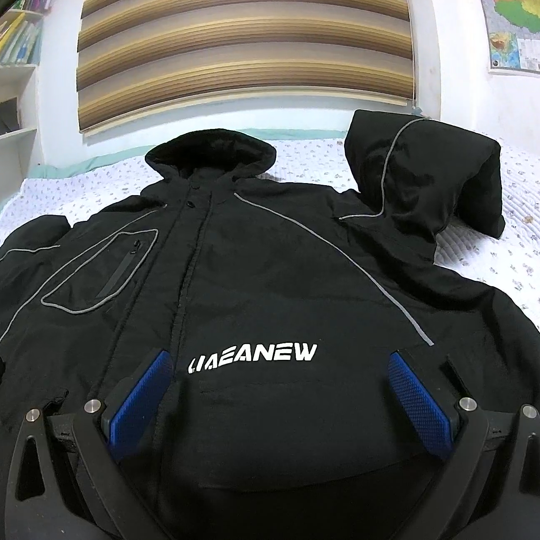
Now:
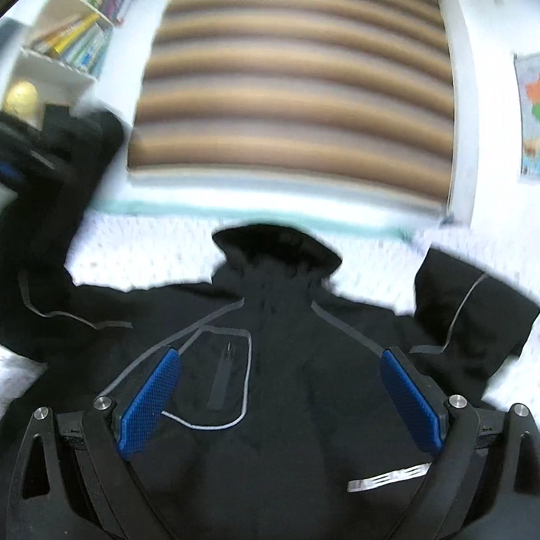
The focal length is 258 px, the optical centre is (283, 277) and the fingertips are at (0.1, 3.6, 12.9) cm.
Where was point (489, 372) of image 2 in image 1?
[431, 225]
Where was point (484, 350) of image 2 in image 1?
[418, 196]
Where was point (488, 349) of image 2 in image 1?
[422, 195]
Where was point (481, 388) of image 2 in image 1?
[427, 247]
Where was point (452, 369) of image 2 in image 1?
[383, 227]
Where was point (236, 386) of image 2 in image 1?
[128, 273]
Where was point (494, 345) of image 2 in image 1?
[429, 189]
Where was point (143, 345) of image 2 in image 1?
[65, 259]
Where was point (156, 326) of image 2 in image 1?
[80, 242]
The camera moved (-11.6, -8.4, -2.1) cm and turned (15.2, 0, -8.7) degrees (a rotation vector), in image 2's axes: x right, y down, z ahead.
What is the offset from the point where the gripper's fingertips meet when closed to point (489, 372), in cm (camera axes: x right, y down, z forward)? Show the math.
In image 1: (431, 225)
Lens distortion: too large to triangulate
Depth by eye: about 21.3 cm
Right of the camera: about 24.1 cm
Down from the camera: about 11.0 cm
Offset = (right, down, depth) - fingertips = (24.1, 11.0, 21.3) - (0.1, 3.6, 12.9) = (24.0, 7.4, 8.4) cm
Between the fingers? no
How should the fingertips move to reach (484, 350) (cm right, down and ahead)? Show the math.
In image 1: (418, 196)
Lens distortion: too large to triangulate
Depth by eye: about 22.8 cm
Right of the camera: about 24.1 cm
Down from the camera: about 8.6 cm
Offset = (right, down, depth) - fingertips = (24.1, 8.6, 22.8) - (0.1, 3.6, 12.9) = (24.0, 5.0, 9.9) cm
Between the fingers? no
